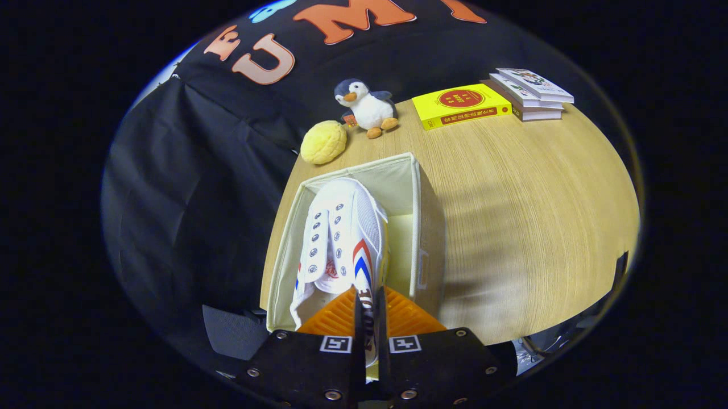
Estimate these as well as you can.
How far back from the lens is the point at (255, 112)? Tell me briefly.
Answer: 72.6 cm.
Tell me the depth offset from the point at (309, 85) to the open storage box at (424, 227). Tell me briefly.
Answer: About -43.6 cm.
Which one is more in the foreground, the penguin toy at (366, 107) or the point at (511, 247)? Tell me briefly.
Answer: It's the point at (511, 247).
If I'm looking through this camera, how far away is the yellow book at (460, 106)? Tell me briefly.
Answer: 36.4 cm.
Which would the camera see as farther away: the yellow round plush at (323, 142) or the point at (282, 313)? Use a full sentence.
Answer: The yellow round plush at (323, 142) is the more distant one.
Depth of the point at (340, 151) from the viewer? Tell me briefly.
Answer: That's 56.4 cm.
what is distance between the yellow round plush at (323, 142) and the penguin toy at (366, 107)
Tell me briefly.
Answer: 17.3 cm or so.
